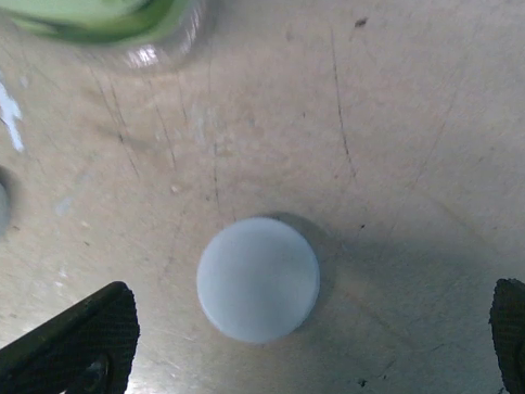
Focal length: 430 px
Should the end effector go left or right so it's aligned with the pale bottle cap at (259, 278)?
left
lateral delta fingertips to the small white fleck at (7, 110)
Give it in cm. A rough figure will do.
left by 12 centimetres
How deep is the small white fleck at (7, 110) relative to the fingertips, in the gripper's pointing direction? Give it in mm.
85 millimetres
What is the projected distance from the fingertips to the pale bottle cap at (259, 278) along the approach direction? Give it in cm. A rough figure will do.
4 centimetres
